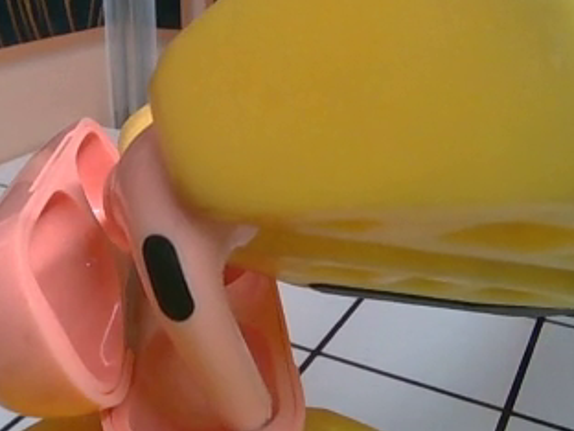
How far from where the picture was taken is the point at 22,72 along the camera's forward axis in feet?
2.28

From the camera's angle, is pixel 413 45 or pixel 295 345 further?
pixel 295 345

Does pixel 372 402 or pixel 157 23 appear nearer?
pixel 372 402

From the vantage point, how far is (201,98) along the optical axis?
59 millimetres

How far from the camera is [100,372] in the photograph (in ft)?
0.24

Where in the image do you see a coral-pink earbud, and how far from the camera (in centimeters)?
[186, 302], 6.3 centimeters

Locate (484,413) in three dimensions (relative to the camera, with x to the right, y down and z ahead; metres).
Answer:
(0.094, 0.096, 0.373)

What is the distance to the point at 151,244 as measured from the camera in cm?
6.2

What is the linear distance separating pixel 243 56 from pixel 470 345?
15.47 inches

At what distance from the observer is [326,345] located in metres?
0.42

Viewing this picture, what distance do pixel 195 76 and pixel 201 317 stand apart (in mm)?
21

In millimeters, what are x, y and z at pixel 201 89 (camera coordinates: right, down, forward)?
(-7, -10, 59)

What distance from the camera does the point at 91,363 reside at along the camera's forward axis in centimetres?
7.2

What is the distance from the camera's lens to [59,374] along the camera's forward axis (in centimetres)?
6.6

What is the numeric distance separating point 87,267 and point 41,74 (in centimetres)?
69.3

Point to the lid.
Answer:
(32, 310)

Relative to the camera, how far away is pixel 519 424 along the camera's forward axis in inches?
14.39

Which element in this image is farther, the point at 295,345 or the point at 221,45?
the point at 295,345
